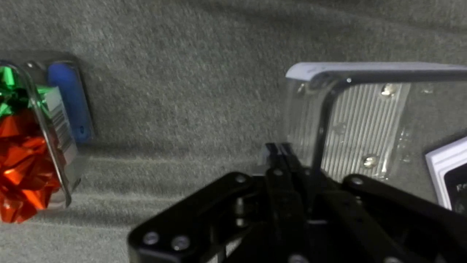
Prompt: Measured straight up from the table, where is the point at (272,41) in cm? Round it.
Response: 0 centimeters

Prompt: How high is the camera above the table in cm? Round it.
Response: 22 centimeters

